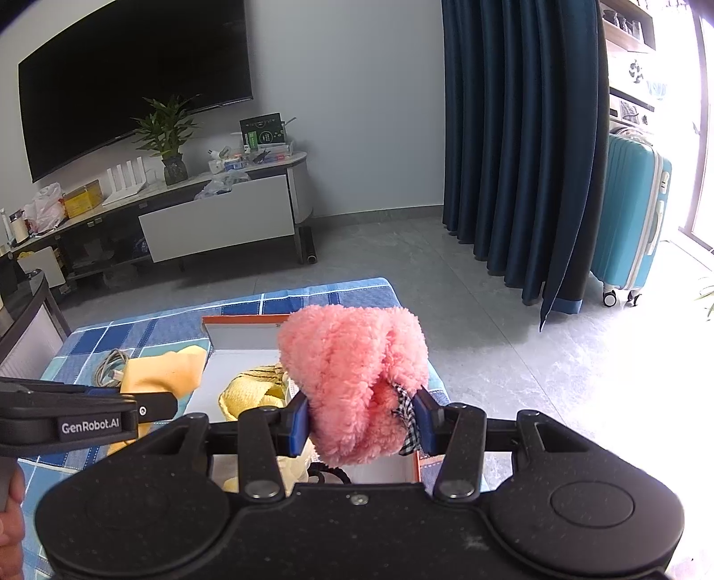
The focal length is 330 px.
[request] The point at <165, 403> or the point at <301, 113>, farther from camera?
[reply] the point at <301, 113>
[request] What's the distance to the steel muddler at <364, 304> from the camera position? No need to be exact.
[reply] No steel muddler in view, so I can't say.
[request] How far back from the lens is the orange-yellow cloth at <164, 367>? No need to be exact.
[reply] 0.2 metres
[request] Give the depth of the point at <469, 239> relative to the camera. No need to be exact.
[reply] 1.4 metres
